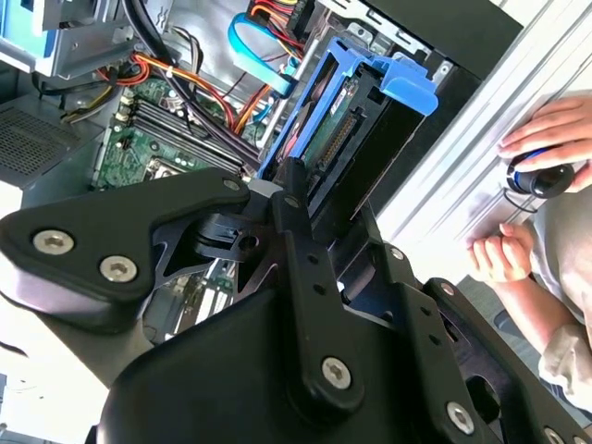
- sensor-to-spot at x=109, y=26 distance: 29.4 cm
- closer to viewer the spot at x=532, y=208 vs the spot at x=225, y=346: the spot at x=225, y=346
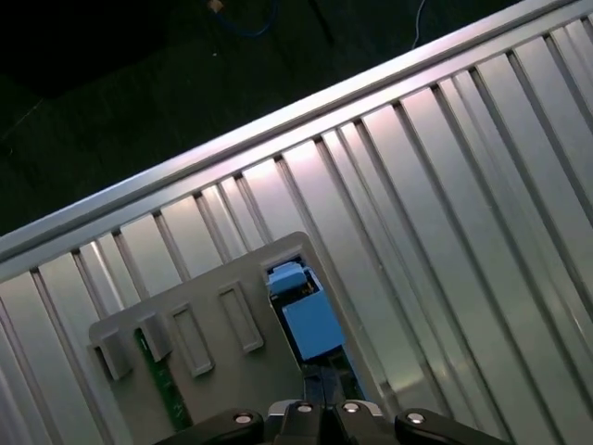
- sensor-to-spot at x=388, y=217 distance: 33.0 cm
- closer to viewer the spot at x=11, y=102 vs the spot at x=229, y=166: the spot at x=229, y=166
